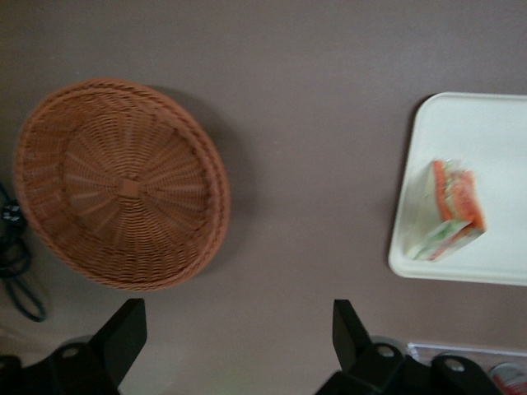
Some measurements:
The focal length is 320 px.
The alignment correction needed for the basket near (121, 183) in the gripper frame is 8 inches left and 1 inch up.
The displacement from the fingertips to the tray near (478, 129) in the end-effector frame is 11 inches right, 4 inches up and 11 inches forward.
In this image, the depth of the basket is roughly 18 inches.
